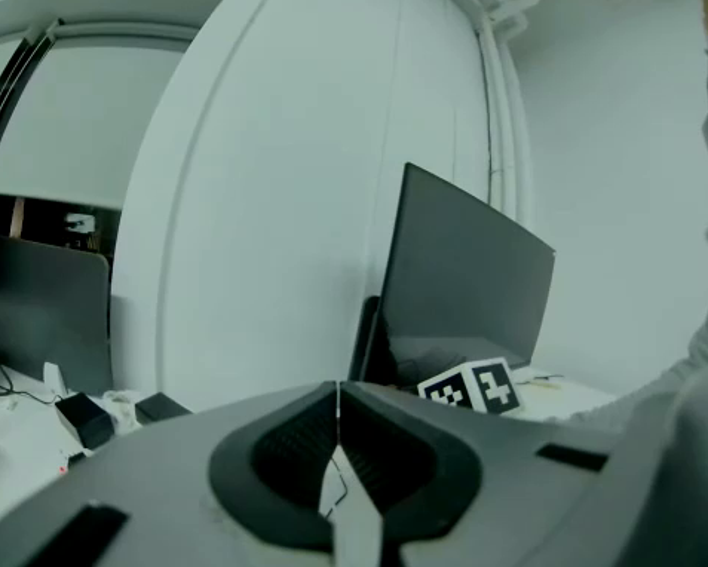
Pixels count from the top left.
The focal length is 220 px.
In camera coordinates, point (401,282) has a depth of thirteen inches.
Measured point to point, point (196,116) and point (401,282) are nineteen inches apart.
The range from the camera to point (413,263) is thirteen inches.
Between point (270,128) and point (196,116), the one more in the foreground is point (196,116).
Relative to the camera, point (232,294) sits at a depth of sixteen inches.
